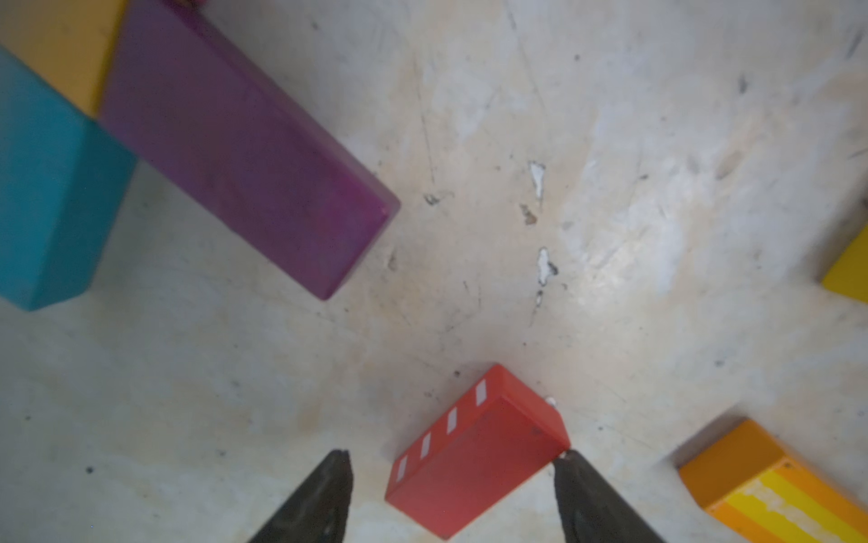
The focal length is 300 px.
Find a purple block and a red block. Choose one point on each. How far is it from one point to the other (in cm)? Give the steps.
Purple block: at (200, 114), depth ≈ 6.1 cm
Red block: at (498, 434), depth ≈ 8.5 cm
Difference in the image plane ≈ 9.6 cm
Depth difference = 8.5 − 6.1 = 2.4 cm
Straight-line distance = √(difference in the image plane² + depth difference²) = √(9.6² + 2.4²) = 9.9 cm
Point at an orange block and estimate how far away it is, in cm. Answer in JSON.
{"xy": [748, 481], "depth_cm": 8.7}
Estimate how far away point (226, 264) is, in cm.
8.7
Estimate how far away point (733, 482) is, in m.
0.089
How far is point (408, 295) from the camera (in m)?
0.086
